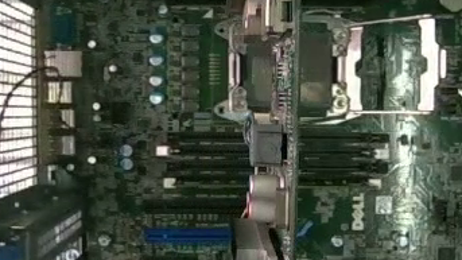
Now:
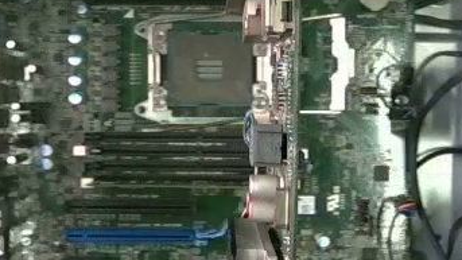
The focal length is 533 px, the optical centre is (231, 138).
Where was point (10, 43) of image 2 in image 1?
[91, 43]
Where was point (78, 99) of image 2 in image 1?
[158, 99]
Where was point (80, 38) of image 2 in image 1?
[160, 38]
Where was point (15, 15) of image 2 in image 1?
[94, 15]
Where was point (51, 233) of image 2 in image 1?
[129, 234]
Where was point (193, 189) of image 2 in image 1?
hidden
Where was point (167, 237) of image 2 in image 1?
hidden
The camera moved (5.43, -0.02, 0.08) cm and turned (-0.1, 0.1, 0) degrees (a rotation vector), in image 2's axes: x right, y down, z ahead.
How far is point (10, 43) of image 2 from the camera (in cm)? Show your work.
In image 1: (91, 43)
Lens distortion: small
With the camera's turn undone = (91, 43) rotated by (0.1, -0.1, 0) degrees = (90, 42)
Parallax in x = 90 − 10 = 80 px
Pixels from centre = 90 − 231 = -141 px
Depth = (focal length × move right − pixels from centre × move ahead) ÷ parallax = (533 × 5.43 − (-141) × 0.08) ÷ 80 = (2894.19 − (-11.28)) ÷ 80 = 2905.47 ÷ 80 = 36.3 cm
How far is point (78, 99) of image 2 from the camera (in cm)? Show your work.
In image 1: (158, 99)
Lens distortion: small
With the camera's turn undone = (158, 99) rotated by (0.1, -0.1, 0) degrees = (157, 98)
Parallax in x = 157 − 78 = 79 px
Pixels from centre = 157 − 231 = -74 px
Depth = (focal length × move right − pixels from centre × move ahead) ÷ parallax = (533 × 5.43 − (-74) × 0.08) ÷ 79 = (2894.19 − (-5.92)) ÷ 79 = 2900.11 ÷ 79 = 36.7 cm
